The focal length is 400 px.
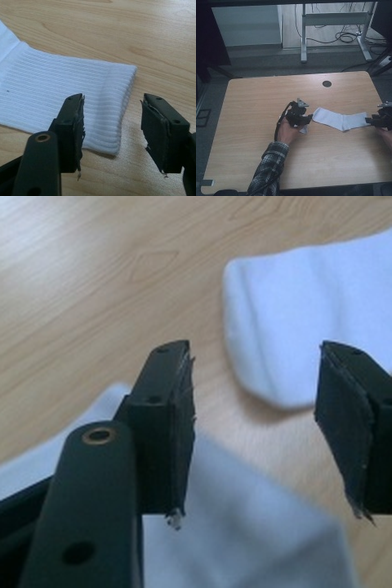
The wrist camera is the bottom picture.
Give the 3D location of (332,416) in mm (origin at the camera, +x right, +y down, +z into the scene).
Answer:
(35, 6, 99)

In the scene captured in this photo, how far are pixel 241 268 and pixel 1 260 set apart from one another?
0.408 feet

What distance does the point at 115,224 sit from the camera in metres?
0.220

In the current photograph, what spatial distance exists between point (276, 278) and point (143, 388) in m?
0.131

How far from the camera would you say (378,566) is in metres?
0.135

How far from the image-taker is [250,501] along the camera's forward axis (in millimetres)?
147

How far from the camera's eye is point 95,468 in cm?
7.1

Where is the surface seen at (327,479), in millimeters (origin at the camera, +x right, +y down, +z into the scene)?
(51, 34, 150)

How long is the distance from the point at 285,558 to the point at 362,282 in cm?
13.6

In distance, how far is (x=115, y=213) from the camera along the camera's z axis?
0.735 ft

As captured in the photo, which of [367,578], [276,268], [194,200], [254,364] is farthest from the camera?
[194,200]

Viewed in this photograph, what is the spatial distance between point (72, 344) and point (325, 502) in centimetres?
12.9

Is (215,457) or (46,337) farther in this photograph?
(46,337)

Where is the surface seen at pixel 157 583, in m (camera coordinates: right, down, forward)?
(-0.013, 0.066, 0.138)

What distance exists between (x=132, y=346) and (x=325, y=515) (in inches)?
4.29

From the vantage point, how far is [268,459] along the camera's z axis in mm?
154

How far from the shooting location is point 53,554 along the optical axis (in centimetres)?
5.4

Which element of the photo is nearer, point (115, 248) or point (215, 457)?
point (215, 457)

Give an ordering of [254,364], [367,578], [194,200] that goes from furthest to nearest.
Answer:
[194,200], [254,364], [367,578]

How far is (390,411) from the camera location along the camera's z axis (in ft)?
0.244

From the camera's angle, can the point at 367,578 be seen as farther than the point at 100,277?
No

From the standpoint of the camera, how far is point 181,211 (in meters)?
0.222

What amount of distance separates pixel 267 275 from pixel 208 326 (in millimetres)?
43
